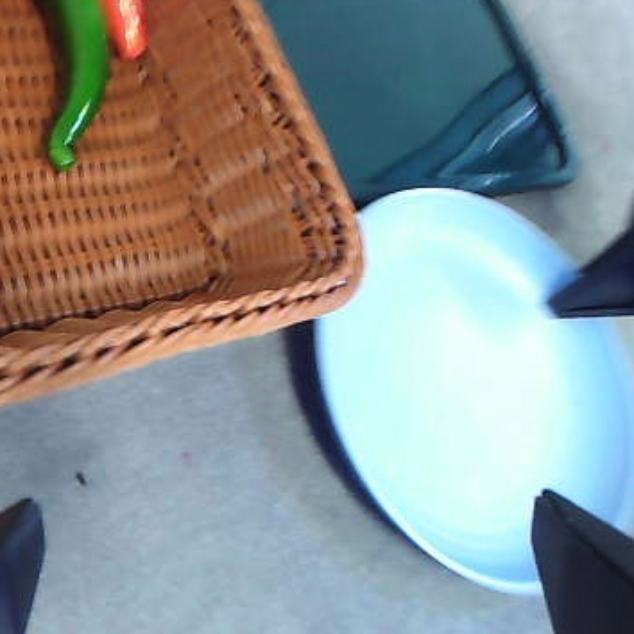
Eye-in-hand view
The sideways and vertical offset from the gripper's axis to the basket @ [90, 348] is 6.3 cm left and 2.4 cm down.
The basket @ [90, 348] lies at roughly 25.0 cm from the camera.
